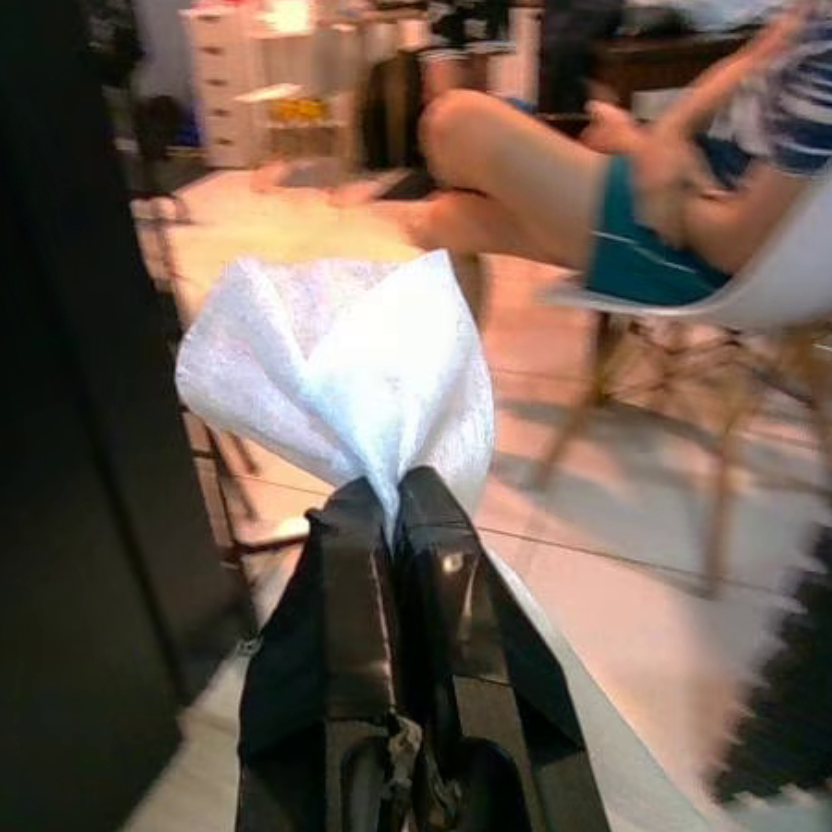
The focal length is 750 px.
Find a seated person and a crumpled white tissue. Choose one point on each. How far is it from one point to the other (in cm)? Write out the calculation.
Seated person: at (585, 183), depth ≈ 101.4 cm
Crumpled white tissue: at (335, 378), depth ≈ 10.8 cm
Offset across the image ≈ 48.3 cm
Depth offset = 101.4 - 10.8 = 90.6 cm
Straight-line distance = sqrt(offset across the image^2 + depth offset^2) = sqrt(48.3^2 + 90.6^2) = 102.7 cm
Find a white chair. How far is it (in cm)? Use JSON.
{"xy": [807, 259], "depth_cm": 86.5}
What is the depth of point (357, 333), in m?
0.113
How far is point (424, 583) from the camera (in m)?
0.073
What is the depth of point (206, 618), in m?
1.002
